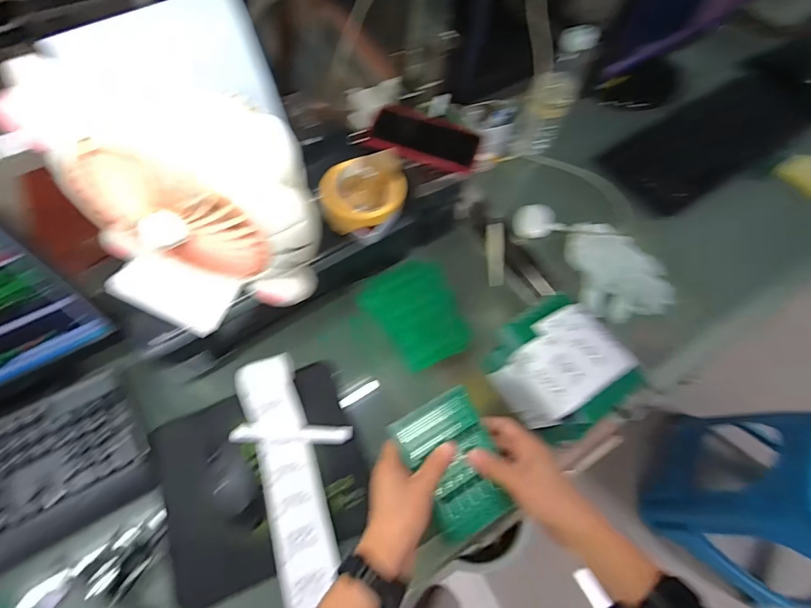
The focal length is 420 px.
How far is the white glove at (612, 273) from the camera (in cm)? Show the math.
Opposite edges: (570, 227), (673, 304)
True size ≈ 19.8 cm
Size in the image = sqrt((673 - 570)^2 + (304 - 227)^2) = 129 px
Distance = focal length * true size / size in the image = 420 * 19.8 / 129 = 64.5 cm
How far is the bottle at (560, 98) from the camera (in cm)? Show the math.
Opposite edges: (585, 24), (524, 156)
True size ≈ 24.5 cm
Size in the image = sqrt((585 - 524)^2 + (156 - 24)^2) = 145 px
Distance = focal length * true size / size in the image = 420 * 24.5 / 145 = 71.0 cm
